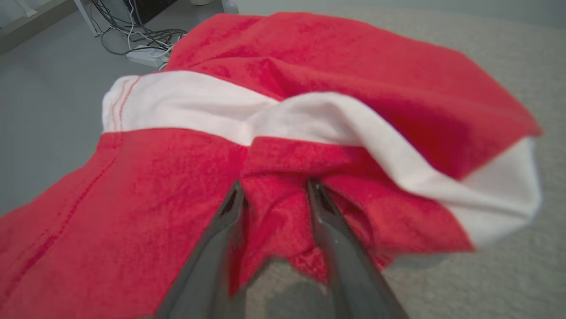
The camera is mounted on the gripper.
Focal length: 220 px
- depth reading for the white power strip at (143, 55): 102.6cm
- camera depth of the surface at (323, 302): 7.9cm
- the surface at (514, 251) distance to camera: 7.4cm
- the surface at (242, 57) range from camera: 13.4cm
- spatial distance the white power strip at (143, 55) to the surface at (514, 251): 135.4cm
